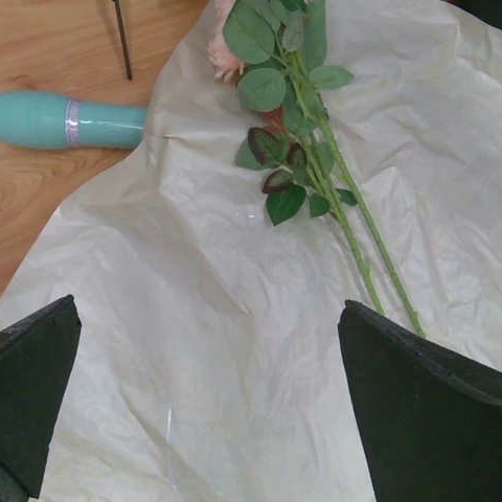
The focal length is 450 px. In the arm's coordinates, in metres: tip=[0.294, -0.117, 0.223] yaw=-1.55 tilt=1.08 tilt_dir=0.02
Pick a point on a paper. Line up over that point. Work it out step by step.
Paper: at (493, 138)
Going straight down, the gripper lands at: (209, 328)
Offset right in the picture ≈ 0.241 m
Offset up in the picture ≈ 0.164 m
Picture right, in the arm's axes = (cos(yaw), sin(yaw)) = (cos(-1.55), sin(-1.55)) = (0.021, -1.000)
Picture up, in the arm's axes = (-sin(yaw), cos(yaw)) = (1.000, 0.021)
Move = offset right × picture right + offset up × picture up = 0.241 × (0.021, -1.000) + 0.164 × (1.000, 0.021) = (0.169, -0.238) m
New position = tip + move = (0.294, -0.117) + (0.169, -0.238) = (0.463, -0.355) m
Distance to move = √(0.169² + (-0.238)²) = 0.292 m
Lined up to begin with (within 0.02 m)? 0.292 ≥ 0.02, so no
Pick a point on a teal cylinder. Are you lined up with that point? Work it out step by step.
Teal cylinder: at (37, 119)
Going straight down, the gripper lands at: (209, 328)
Offset right in the picture ≈ -0.131 m
Offset up in the picture ≈ 0.152 m
Picture right, in the arm's axes = (cos(yaw), sin(yaw)) = (cos(-1.55), sin(-1.55)) = (0.021, -1.000)
Picture up, in the arm's axes = (-sin(yaw), cos(yaw)) = (1.000, 0.021)
Move = offset right × picture right + offset up × picture up = -0.131 × (0.021, -1.000) + 0.152 × (1.000, 0.021) = (0.149, 0.134) m
New position = tip + move = (0.294, -0.117) + (0.149, 0.134) = (0.443, 0.017) m
Distance to move = √(0.149² + 0.134²) = 0.200 m
Lined up (within 0.02 m)? 0.200 ≥ 0.02, so no
